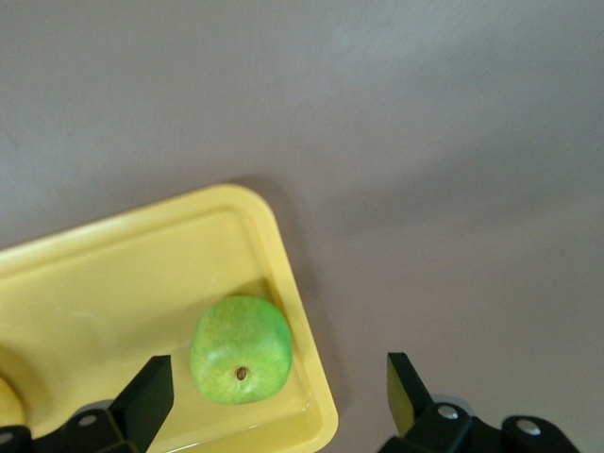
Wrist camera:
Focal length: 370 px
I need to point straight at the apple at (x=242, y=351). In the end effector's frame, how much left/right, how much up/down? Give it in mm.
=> 32 left, 37 down
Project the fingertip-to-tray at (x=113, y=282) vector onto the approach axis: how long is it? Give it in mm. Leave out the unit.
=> 136
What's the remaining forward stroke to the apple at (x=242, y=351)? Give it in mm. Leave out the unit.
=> 87
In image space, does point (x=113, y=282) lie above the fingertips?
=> yes
